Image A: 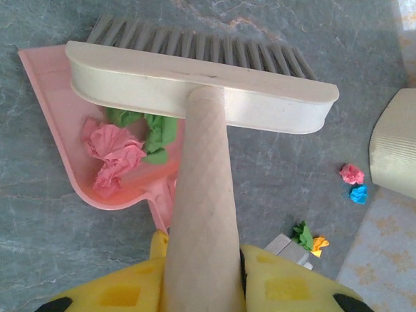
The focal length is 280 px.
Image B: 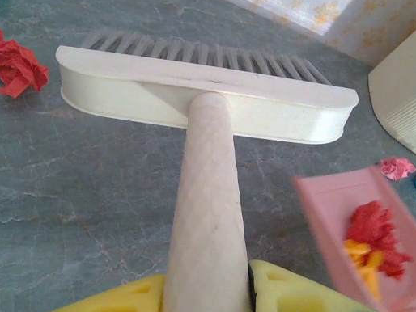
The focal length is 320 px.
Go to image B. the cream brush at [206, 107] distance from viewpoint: 138 millimetres
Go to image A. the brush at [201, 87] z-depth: 145 millimetres
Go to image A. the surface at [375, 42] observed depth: 518 millimetres
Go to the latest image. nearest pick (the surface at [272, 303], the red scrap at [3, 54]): the surface at [272, 303]
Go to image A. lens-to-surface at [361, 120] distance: 563 millimetres
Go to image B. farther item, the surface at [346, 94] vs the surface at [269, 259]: the surface at [269, 259]
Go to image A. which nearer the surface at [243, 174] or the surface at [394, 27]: the surface at [243, 174]
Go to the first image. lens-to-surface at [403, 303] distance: 682 millimetres
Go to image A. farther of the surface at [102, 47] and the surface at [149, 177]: the surface at [149, 177]
